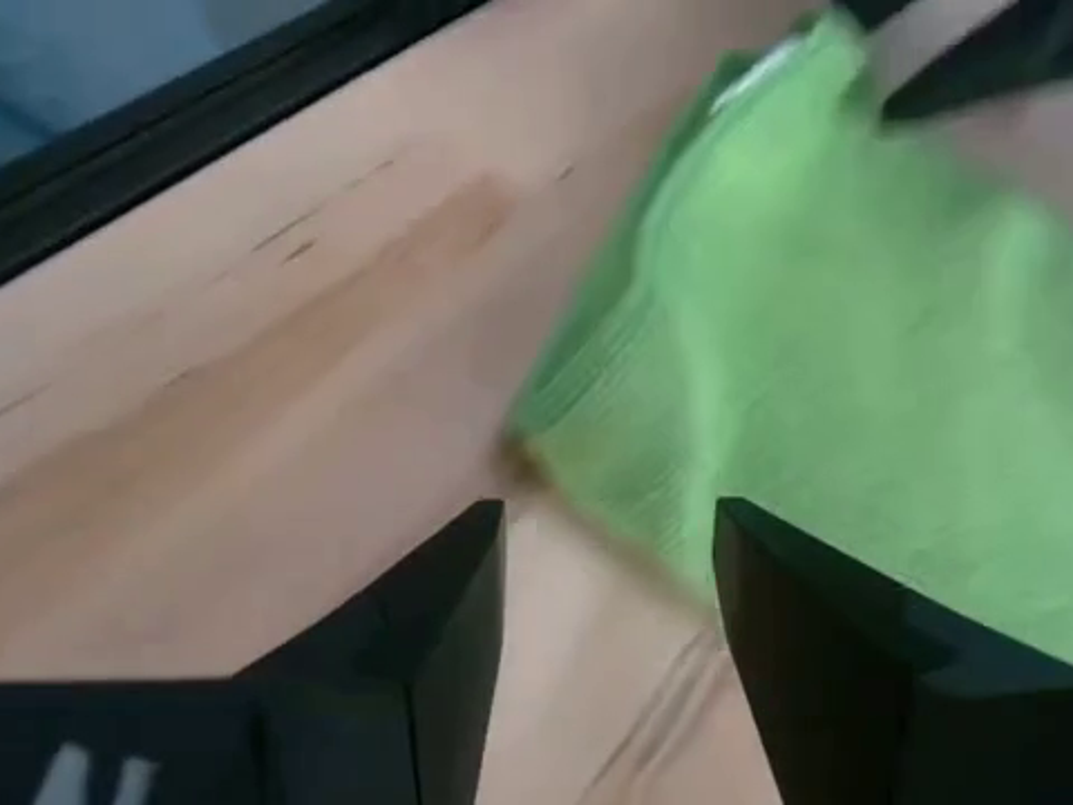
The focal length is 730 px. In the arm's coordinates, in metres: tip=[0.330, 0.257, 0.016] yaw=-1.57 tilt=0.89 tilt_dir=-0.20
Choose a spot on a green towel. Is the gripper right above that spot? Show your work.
Green towel: at (857, 349)
Going straight down, the gripper lands at: (571, 570)
Gap right in the image ~ 0.068 m
Gap up in the image ~ 0.056 m
Image right, in the arm's axes = (cos(yaw), sin(yaw)) = (cos(-1.57), sin(-1.57)) = (0.001, -1.000)
Image up, in the arm's axes = (-sin(yaw), cos(yaw)) = (1.000, 0.001)
Move = gap right * image right + gap up * image up = 0.068 * (0.001, -1.000) + 0.056 * (1.000, 0.001) = (0.056, -0.068) m
Target = tip + move = (0.330, 0.257) + (0.056, -0.068) = (0.386, 0.189) m
Length of the move = sqrt(0.056**2 + (-0.068)**2) = 0.088 m
Lined up (within 0.02 m)? 0.088 >= 0.02, so no
